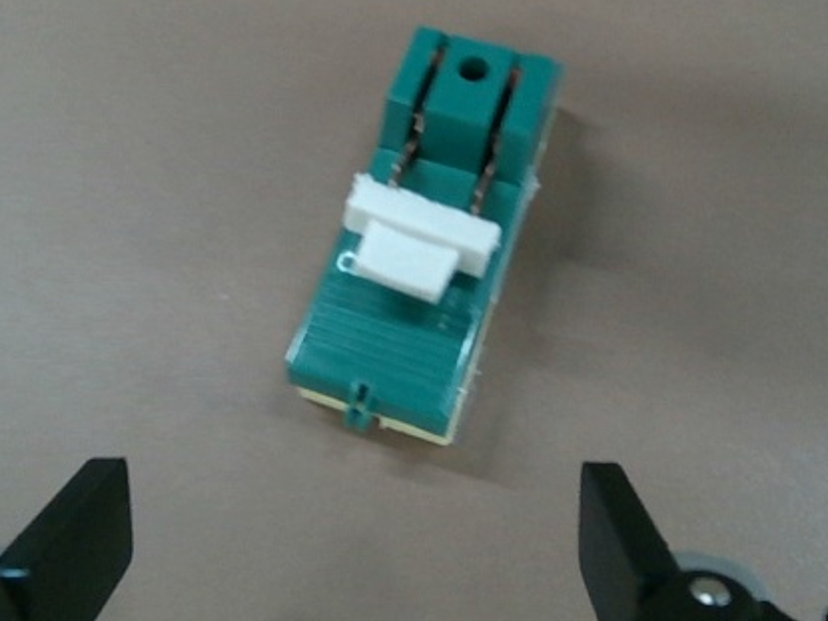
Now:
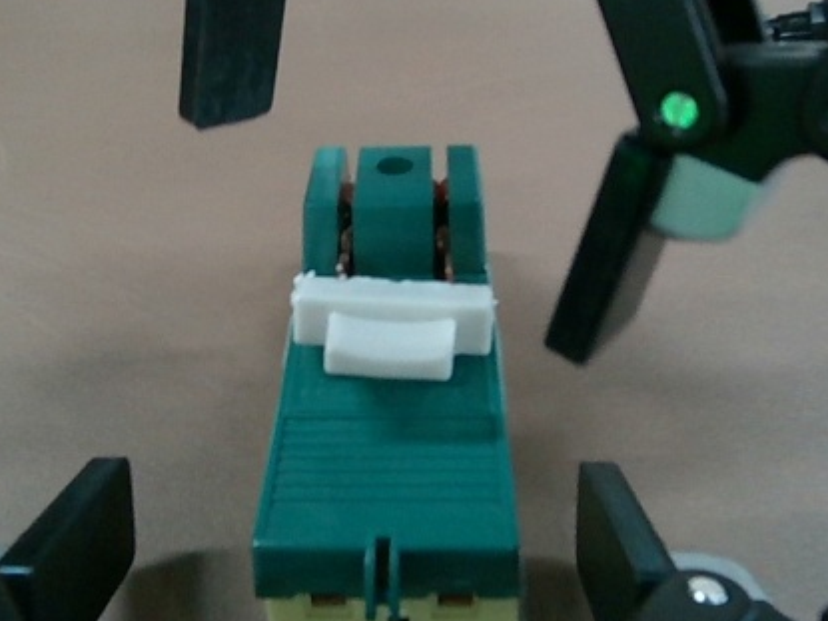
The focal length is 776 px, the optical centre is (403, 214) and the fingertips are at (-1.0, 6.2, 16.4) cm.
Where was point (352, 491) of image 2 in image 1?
[355, 344]
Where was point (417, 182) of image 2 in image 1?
[485, 96]
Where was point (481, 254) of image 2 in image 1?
[516, 177]
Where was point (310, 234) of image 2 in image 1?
[386, 122]
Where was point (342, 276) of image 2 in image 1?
[392, 183]
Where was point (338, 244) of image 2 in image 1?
[409, 132]
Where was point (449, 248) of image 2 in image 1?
[495, 159]
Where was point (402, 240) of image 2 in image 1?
[460, 138]
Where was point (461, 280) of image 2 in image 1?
[489, 198]
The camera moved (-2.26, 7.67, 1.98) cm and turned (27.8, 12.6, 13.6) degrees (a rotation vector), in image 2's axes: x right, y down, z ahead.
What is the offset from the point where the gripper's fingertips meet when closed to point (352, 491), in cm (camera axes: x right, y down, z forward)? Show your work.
Same point in image 1: (355, 344)
Lens distortion: small
With the camera's turn undone = (355, 344) rotated by (-27.8, -12.6, -13.6) degrees = (238, 854)
Parallax in y = 854 - 491 = 363 px
Pixels from centre = 854 - 214 = 640 px
Depth = (focal length * move down - pixels from centre * move ahead) / parallax = (776 * 7.67 - 640 * 1.98) / 363 = (5951.92 - 1267.2) / 363 = 4684.72 / 363 = 12.9 cm
Right of the camera = (x - centre x) * depth / focal length = (352 - 403) * 12.9 / 776 = -0.8 cm
Down from the camera = (y - centre y) * depth / focal length = (491 - 214) * 12.9 / 776 = 4.6 cm
Offset = (right, down, depth) - fingertips = (-0.8, 4.6, 12.9) - (-1.0, 6.2, 16.4) = (0.2, -1.6, -3.5) cm
Is that point where the fingertips would close? no
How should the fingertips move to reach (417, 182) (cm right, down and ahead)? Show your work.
Same point in image 1: (485, 96)
Lens distortion: small
With the camera's turn undone = (485, 96) rotated by (-27.8, -12.6, -13.6) degrees = (327, 486)
Parallax in y = 486 - 182 = 304 px
Pixels from centre = 486 - 214 = 272 px
Depth = (focal length * move down - pixels from centre * move ahead) / parallax = (776 * 7.67 - 272 * 1.98) / 304 = (5951.92 - 538.56) / 304 = 5413.36 / 304 = 17.8 cm
Right of the camera = (x - centre x) * depth / focal length = (417 - 403) * 17.8 / 776 = 0.3 cm
Down from the camera = (y - centre y) * depth / focal length = (182 - 214) * 17.8 / 776 = -0.7 cm
Offset = (right, down, depth) - fingertips = (0.3, -0.7, 17.8) - (-1.0, 6.2, 16.4) = (1.3, -6.9, 1.4) cm
Is that point where the fingertips would close? no
